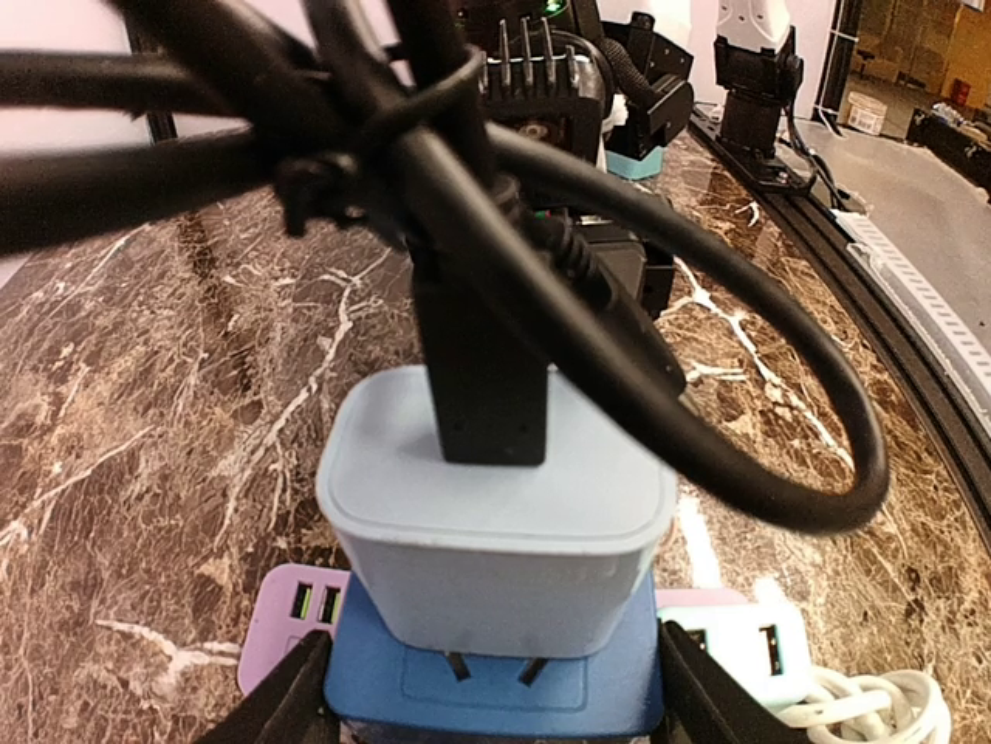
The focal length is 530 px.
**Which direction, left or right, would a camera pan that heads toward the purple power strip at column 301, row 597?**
Left

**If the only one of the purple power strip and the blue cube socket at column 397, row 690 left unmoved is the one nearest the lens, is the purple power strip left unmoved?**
No

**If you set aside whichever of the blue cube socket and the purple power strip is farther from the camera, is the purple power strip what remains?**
No

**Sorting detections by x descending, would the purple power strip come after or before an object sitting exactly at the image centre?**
After

